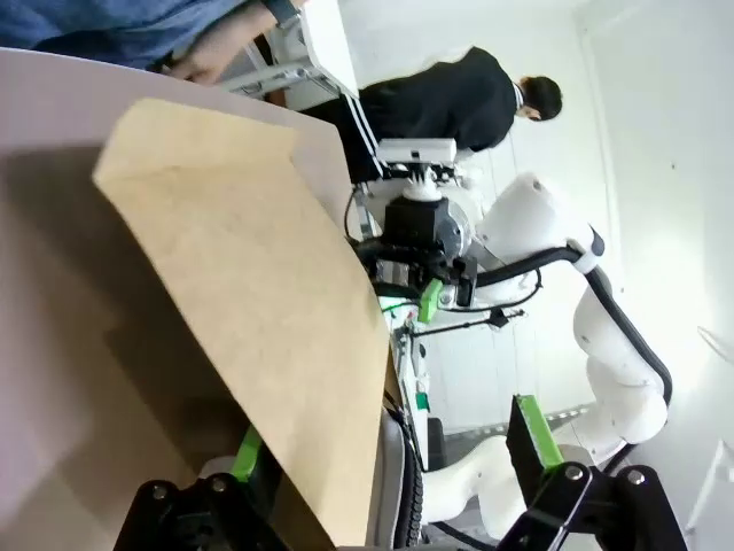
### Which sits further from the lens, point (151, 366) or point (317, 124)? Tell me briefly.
Point (317, 124) is farther.

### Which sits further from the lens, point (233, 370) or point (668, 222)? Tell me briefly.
Point (668, 222) is farther.

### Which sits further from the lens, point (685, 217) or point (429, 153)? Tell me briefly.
Point (685, 217) is farther.

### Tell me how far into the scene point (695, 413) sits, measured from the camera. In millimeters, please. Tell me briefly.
Point (695, 413) sits about 2066 mm away.

